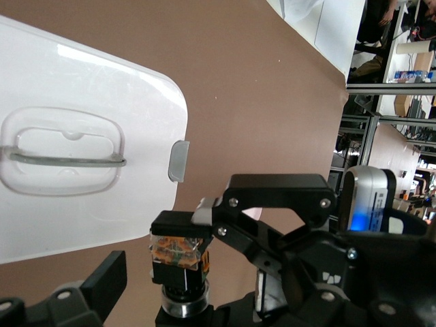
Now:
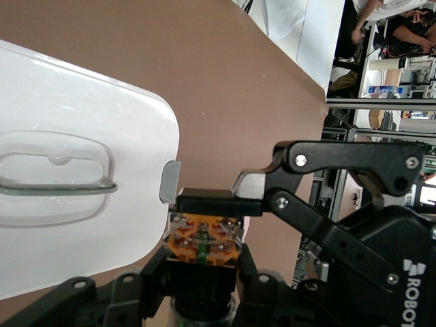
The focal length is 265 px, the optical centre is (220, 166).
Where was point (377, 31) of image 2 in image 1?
[406, 12]
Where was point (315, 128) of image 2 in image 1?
[333, 116]
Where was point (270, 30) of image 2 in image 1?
[286, 13]
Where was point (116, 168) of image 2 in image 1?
[126, 145]
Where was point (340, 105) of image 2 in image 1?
[362, 90]
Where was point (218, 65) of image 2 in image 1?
[231, 49]
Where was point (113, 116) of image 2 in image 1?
[123, 95]
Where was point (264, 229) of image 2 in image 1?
[278, 215]
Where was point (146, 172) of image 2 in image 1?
[155, 150]
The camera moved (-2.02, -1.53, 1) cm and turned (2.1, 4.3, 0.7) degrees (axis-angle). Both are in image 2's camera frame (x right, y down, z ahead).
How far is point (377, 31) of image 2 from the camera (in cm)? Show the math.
Same point in image 1: (406, 12)
Lens distortion: small
Corrected for the turn = (406, 12) rotated by (-2.1, -4.3, -0.7) degrees = (373, 30)
Disparity in x = 373 - 377 = -4 px, too small to triangulate
Depth ≈ 176.4 cm
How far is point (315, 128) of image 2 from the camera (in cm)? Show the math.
Same point in image 1: (333, 116)
Lens distortion: small
Corrected for the turn = (333, 116) rotated by (-2.1, -4.3, -0.7) degrees = (309, 126)
Disparity in x = 309 - 315 = -6 px, too small to triangulate
Depth ≈ 118.4 cm
